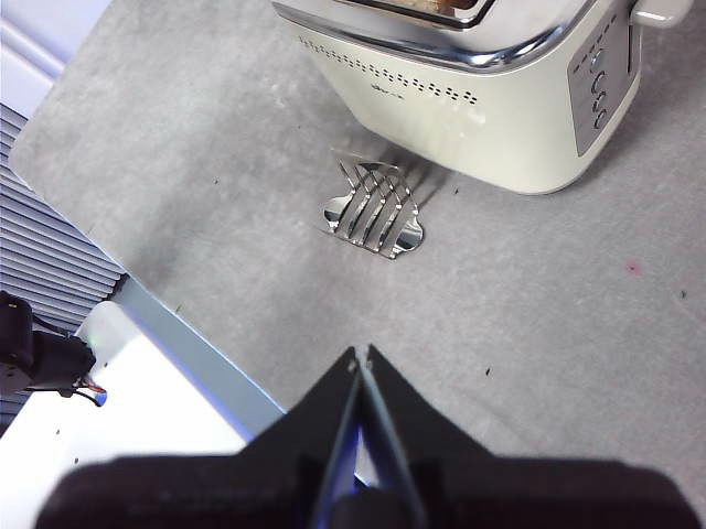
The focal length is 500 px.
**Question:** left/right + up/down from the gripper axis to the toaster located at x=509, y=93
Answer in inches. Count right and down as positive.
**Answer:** (3.3, -2.3)

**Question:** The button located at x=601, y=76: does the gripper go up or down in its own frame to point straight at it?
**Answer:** up

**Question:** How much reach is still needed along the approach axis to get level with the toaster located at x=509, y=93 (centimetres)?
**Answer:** 20.2

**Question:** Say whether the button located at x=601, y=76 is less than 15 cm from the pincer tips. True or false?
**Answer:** False

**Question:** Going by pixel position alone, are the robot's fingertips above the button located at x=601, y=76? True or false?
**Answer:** False

